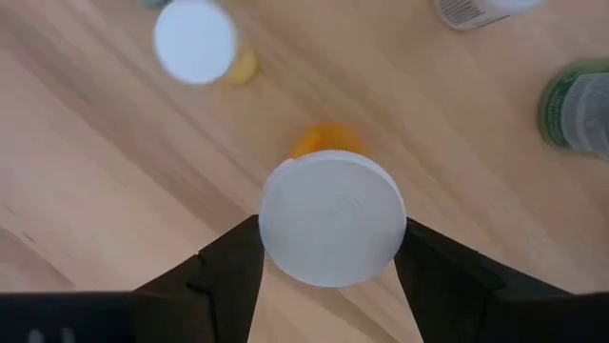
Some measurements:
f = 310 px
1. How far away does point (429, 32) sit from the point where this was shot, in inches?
Looks like 6.2 inches.
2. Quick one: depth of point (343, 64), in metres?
Looks like 0.161 metres.
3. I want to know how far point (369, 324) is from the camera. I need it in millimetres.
249 millimetres from the camera.
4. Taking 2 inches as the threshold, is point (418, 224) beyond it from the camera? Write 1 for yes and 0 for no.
1
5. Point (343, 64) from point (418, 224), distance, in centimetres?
About 9.9 centimetres.
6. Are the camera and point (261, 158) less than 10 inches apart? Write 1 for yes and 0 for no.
1
